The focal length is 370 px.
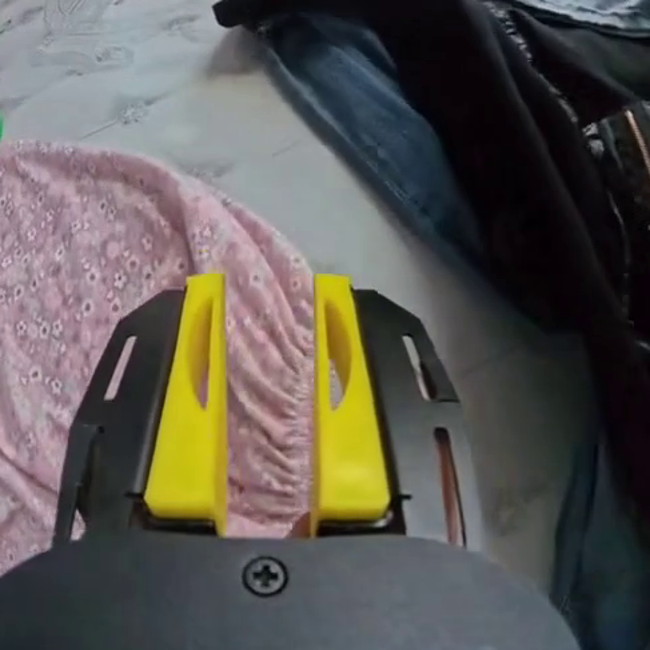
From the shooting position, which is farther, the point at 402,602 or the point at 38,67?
the point at 38,67

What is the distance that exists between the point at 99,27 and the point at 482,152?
43.5cm

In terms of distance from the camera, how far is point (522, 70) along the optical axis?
0.598ft

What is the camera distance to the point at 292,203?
0.266 metres

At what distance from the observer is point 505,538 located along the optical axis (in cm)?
23.6

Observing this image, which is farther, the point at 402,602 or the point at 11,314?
the point at 11,314

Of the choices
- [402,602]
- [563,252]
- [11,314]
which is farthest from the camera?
[11,314]

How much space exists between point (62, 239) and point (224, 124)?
0.551 feet

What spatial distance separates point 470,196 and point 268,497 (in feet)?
0.769

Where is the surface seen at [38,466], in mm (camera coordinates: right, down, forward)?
(-208, 114, 214)

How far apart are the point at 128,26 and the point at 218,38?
0.123 m

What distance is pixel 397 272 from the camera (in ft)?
0.858

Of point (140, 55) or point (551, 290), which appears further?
point (140, 55)

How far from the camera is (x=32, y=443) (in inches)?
8.56

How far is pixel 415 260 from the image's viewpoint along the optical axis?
264 mm

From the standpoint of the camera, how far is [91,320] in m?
0.238

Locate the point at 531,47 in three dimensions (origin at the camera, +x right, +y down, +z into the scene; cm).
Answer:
(17.3, -20.5, 22.0)

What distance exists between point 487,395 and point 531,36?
0.275 metres

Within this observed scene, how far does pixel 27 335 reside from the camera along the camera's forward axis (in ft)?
0.765

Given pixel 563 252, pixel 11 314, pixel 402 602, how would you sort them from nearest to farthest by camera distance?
pixel 402 602 < pixel 563 252 < pixel 11 314

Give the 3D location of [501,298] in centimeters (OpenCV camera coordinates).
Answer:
(13.0, -1.7, 26.3)

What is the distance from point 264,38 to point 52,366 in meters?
0.335

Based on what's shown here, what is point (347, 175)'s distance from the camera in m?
0.272
